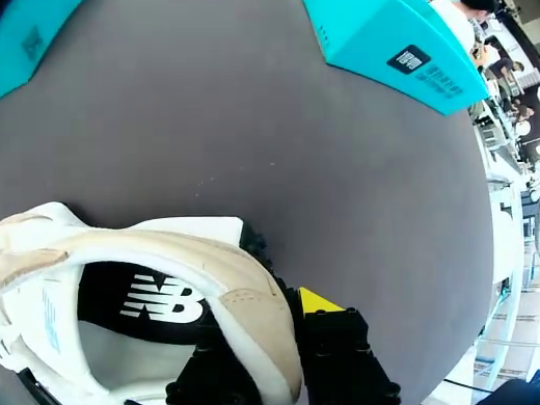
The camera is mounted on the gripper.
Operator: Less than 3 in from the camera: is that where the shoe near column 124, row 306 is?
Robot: Nope
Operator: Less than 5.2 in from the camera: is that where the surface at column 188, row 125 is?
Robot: Nope
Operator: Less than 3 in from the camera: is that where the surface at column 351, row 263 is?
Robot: Nope
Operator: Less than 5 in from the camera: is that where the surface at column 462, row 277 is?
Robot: Nope
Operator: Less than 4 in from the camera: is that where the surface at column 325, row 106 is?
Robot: Nope
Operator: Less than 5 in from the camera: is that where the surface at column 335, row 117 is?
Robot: Nope
